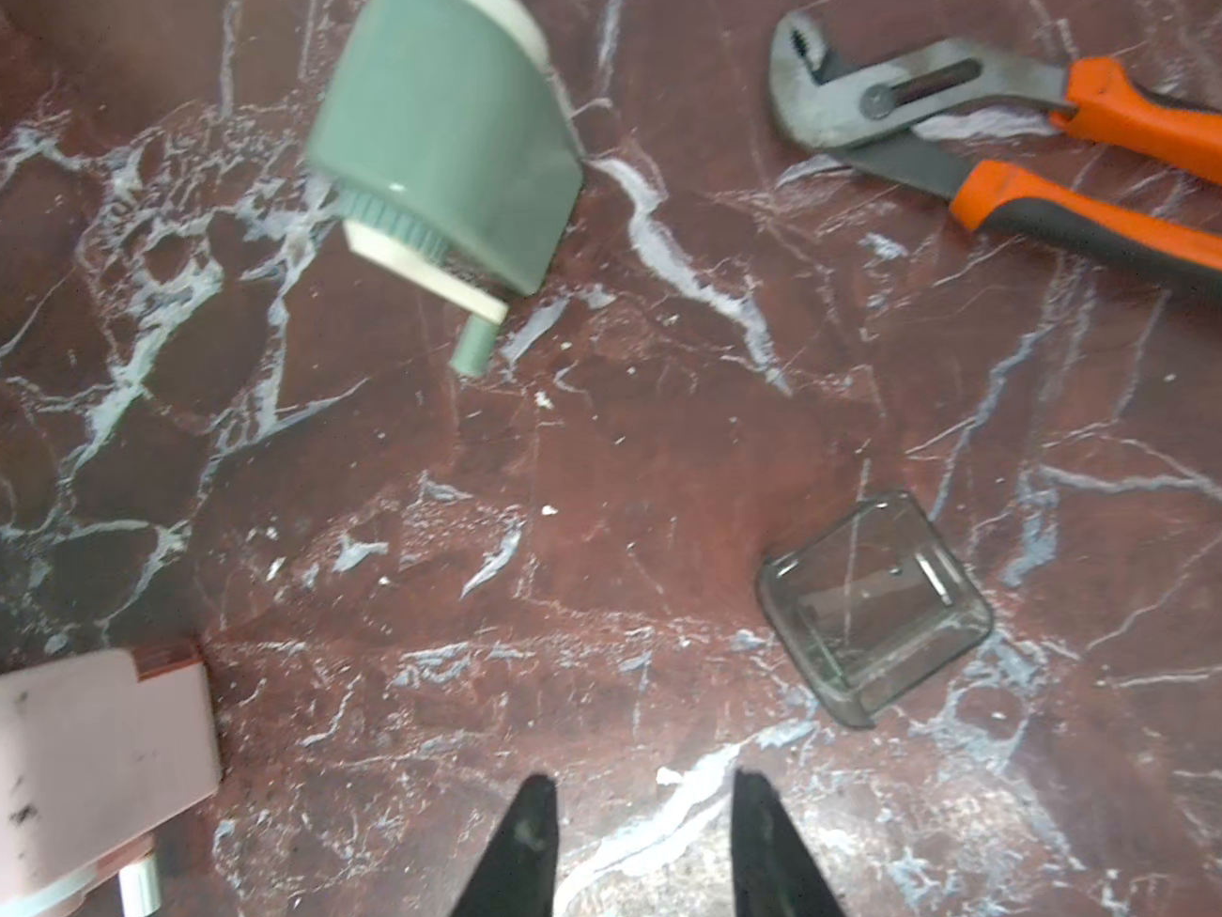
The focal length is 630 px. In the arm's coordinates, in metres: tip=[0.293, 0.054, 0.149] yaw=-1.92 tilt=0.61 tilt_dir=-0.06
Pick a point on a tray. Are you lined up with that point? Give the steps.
Tray: at (877, 609)
Where the gripper would land, going straight down: (718, 644)
Error right in the picture ≈ 0.055 m
Error up in the picture ≈ 0.013 m
Picture right, in the arm's axes = (cos(yaw), sin(yaw)) = (cos(-1.92), sin(-1.92)) = (-0.342, -0.940)
Picture up, in the arm's axes = (-sin(yaw), cos(yaw)) = (0.940, -0.342)
Move = error right × picture right + error up × picture up = 0.055 × (-0.342, -0.940) + 0.013 × (0.940, -0.342) = (-0.007, -0.056) m
Target = tip + move = (0.293, 0.054) + (-0.007, -0.056) = (0.286, -0.002) m
Distance to move = √((-0.007)² + (-0.056)²) = 0.056 m
Lined up (within 0.02 m)? 0.056 ≥ 0.02, so no
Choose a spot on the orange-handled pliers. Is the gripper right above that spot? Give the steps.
Orange-handled pliers: at (1186, 148)
Where the gripper would land, going straight down: (718, 644)
Error right in the picture ≈ 0.149 m
Error up in the picture ≈ 0.150 m
Picture right, in the arm's axes = (cos(yaw), sin(yaw)) = (cos(-1.92), sin(-1.92)) = (-0.342, -0.940)
Picture up, in the arm's axes = (-sin(yaw), cos(yaw)) = (0.940, -0.342)
Move = error right × picture right + error up × picture up = 0.149 × (-0.342, -0.940) + 0.150 × (0.940, -0.342) = (0.090, -0.191) m
Target = tip + move = (0.293, 0.054) + (0.090, -0.191) = (0.383, -0.137) m
Distance to move = √(0.090² + (-0.191)²) = 0.211 m
Lined up (within 0.02 m)? 0.211 ≥ 0.02, so no
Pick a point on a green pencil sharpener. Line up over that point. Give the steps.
Green pencil sharpener: at (438, 133)
Where the gripper would land, going straight down: (718, 644)
Error right in the picture ≈ -0.070 m
Error up in the picture ≈ 0.139 m
Picture right, in the arm's axes = (cos(yaw), sin(yaw)) = (cos(-1.92), sin(-1.92)) = (-0.342, -0.940)
Picture up, in the arm's axes = (-sin(yaw), cos(yaw)) = (0.940, -0.342)
Move = error right × picture right + error up × picture up = -0.070 × (-0.342, -0.940) + 0.139 × (0.940, -0.342) = (0.155, 0.018) m
Target = tip + move = (0.293, 0.054) + (0.155, 0.018) = (0.448, 0.072) m
Distance to move = √(0.155² + 0.018²) = 0.156 m
Lined up already (within 0.02 m)? 0.156 ≥ 0.02, so no
